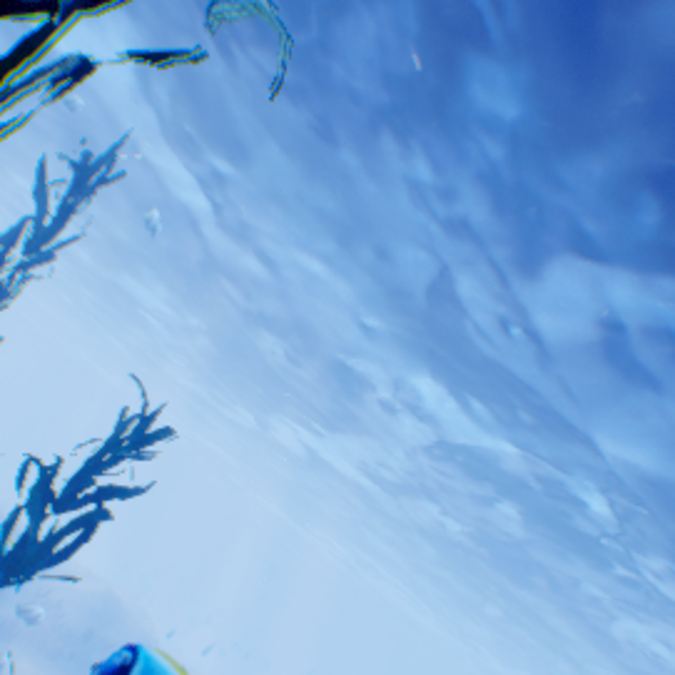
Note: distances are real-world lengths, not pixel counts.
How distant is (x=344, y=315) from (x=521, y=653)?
29.1 m

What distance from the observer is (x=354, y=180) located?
46.5 feet

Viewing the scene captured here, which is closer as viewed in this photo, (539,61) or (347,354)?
(539,61)

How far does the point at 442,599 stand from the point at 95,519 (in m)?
41.1

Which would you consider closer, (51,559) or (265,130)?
(51,559)

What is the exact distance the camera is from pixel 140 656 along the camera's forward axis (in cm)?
325

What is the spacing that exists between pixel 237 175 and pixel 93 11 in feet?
51.2

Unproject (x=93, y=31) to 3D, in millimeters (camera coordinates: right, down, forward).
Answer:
(-4871, -5886, 16611)

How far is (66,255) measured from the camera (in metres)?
37.6

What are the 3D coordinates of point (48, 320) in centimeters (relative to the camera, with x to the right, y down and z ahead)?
(-2398, -103, 6576)

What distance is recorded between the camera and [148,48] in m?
15.6

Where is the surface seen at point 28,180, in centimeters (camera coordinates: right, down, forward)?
(-1167, -565, 3064)

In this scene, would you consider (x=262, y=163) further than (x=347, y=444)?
No

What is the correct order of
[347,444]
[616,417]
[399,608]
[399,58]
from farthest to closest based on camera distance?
[399,608], [347,444], [616,417], [399,58]

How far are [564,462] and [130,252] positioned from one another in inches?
698

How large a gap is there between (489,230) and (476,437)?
8462 mm

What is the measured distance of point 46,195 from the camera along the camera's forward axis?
810 cm

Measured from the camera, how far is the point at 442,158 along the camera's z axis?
12.0 meters

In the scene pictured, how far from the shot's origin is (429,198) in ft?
42.7

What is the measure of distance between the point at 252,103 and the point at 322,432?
18183mm

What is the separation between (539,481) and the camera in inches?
764

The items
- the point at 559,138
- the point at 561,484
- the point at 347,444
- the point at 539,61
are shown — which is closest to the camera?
the point at 539,61

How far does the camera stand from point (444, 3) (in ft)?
32.0
